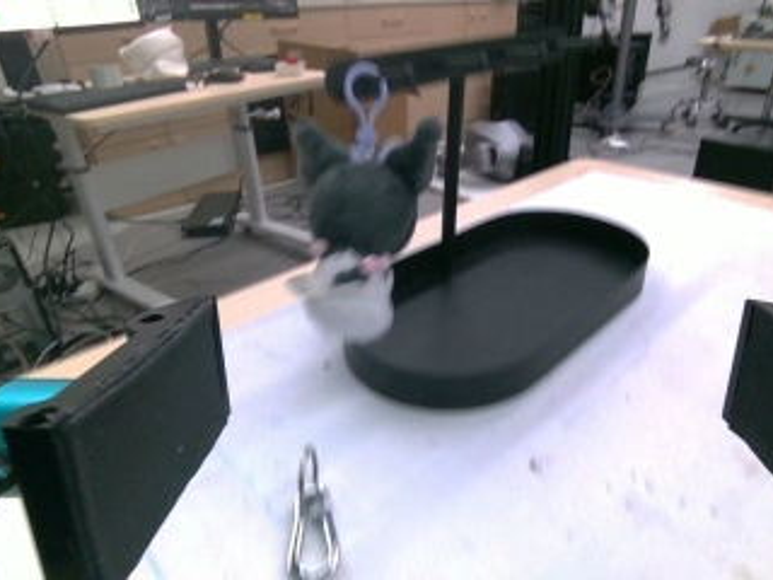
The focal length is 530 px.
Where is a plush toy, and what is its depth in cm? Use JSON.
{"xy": [363, 192], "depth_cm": 31.4}
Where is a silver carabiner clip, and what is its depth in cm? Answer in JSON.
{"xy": [315, 513], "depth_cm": 26.2}
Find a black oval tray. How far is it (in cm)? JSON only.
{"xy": [506, 293], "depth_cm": 44.3}
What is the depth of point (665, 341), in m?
0.381
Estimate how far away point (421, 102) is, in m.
3.047
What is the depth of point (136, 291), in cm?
167.1
